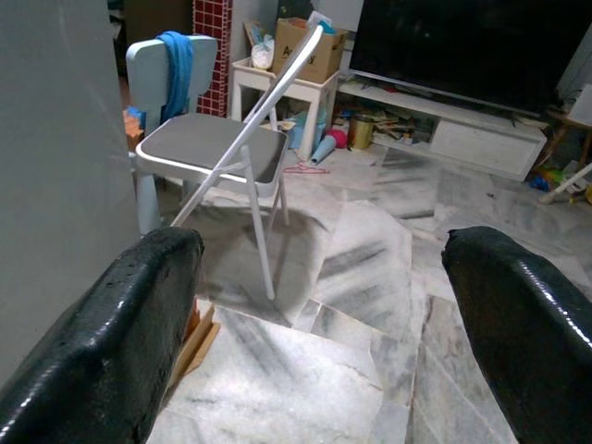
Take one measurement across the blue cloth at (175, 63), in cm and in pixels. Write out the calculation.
Actual size ≈ 23.2 cm
Edges: (174, 31), (178, 113)
Size in pixels = √((178 - 174)² + (113 - 31)²) = 82 px
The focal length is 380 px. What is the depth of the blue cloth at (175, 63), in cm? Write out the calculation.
Depth = focal length × actual size / size in pixels = 380 × 23.2 / 82 = 107.5 cm
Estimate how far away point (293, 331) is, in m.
1.053
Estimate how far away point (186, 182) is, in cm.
141.9
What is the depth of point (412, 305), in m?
1.200
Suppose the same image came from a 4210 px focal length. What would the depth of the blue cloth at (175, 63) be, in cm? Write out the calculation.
Depth = focal length × actual size / size in pixels = 4210 × 23.2 / 82 = 1191.1 cm
